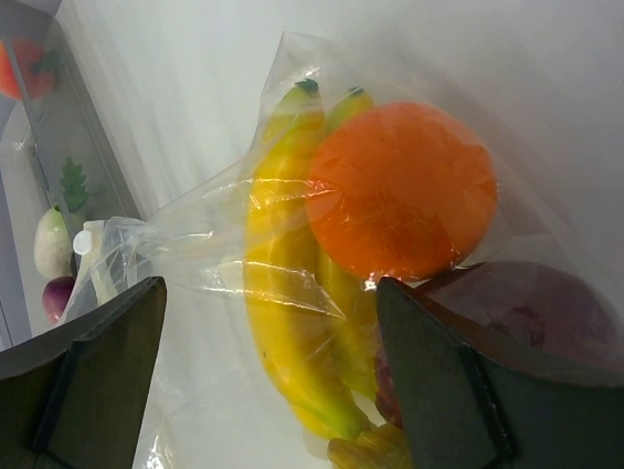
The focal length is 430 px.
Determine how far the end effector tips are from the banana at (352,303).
1.5 inches
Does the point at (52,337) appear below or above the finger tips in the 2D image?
below
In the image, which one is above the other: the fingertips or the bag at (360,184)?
the bag at (360,184)
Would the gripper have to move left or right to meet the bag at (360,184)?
right
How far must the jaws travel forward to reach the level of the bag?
1.1 inches
